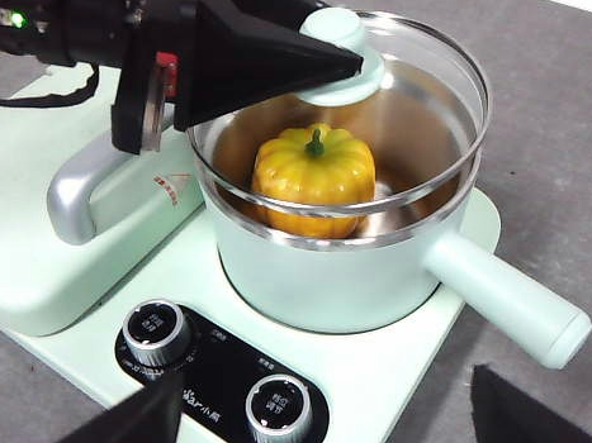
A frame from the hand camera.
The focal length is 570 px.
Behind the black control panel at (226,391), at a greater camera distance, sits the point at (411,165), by 0.06m.
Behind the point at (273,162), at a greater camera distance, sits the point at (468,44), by 0.26m.
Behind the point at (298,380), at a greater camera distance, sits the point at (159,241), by 0.08m.
